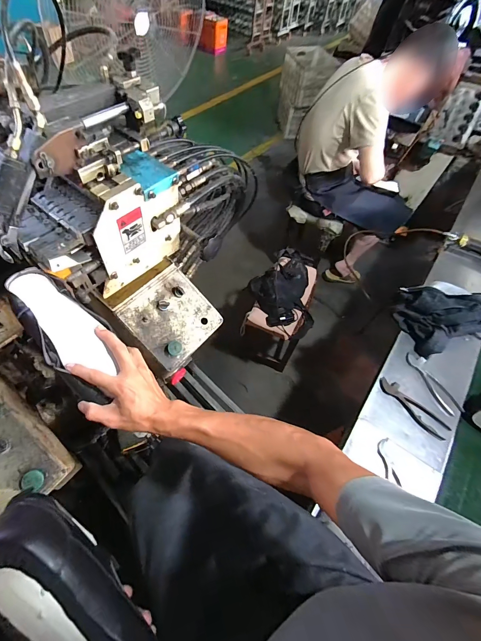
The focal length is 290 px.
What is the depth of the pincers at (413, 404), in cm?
81.0
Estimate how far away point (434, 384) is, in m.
0.841
